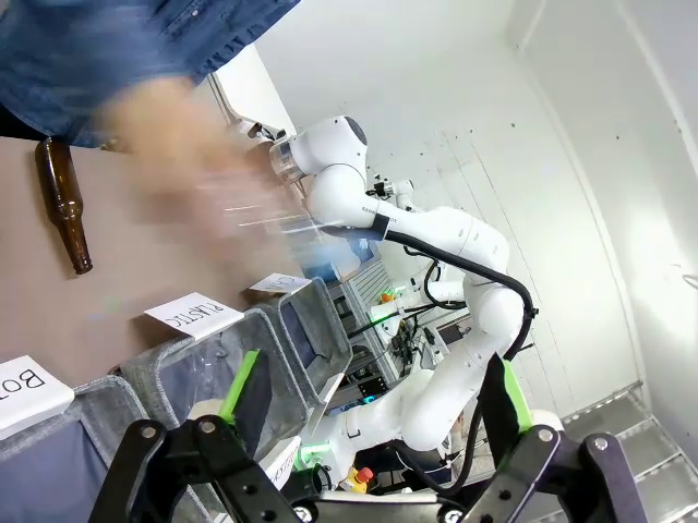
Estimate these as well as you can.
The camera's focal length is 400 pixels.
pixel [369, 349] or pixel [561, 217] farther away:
Pixel [561, 217]
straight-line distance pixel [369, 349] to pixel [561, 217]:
6.9 feet
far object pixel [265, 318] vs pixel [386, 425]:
Pixel [386, 425]
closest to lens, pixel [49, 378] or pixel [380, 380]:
Pixel [49, 378]
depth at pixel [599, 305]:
9.9 feet
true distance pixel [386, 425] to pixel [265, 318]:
1.5 feet
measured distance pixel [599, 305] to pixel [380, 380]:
7.3 feet
